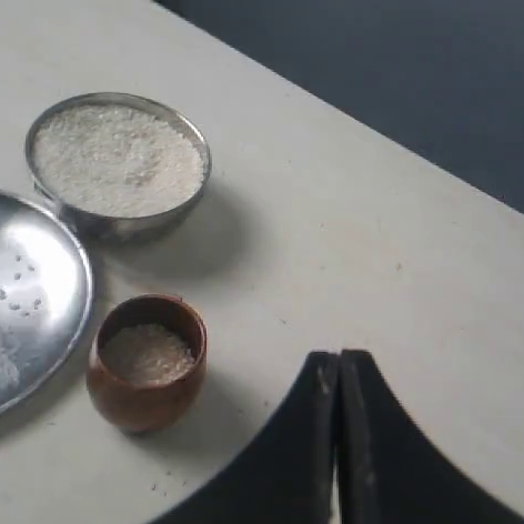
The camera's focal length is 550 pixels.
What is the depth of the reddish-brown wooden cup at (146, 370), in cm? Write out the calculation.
Physical size ~ 9.0 cm
Edges: (129, 431), (168, 295)
Size in pixels = sqrt((168 - 129)**2 + (431 - 295)**2) = 141 px
Depth = focal length * physical size / size in pixels = 550 * 9.0 / 141 = 35.1 cm
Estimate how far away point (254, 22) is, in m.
0.90
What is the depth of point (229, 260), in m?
0.50
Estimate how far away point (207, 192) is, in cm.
53.6
